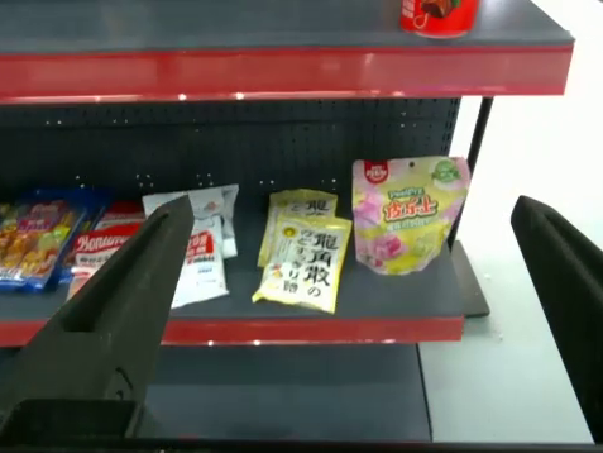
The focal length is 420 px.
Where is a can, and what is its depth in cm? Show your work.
Location: (434, 20)
Opposite edges: (401, 17), (474, 17)
Size in pixels = 474 - 401 = 73 px
True size: about 6.0 cm
Distance from the camera = focal length * true size / size in pixels = 420 * 6.0 / 73 = 34.5 cm
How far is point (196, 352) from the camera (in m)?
1.058
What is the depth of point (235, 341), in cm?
65.9
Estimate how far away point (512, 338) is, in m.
1.225
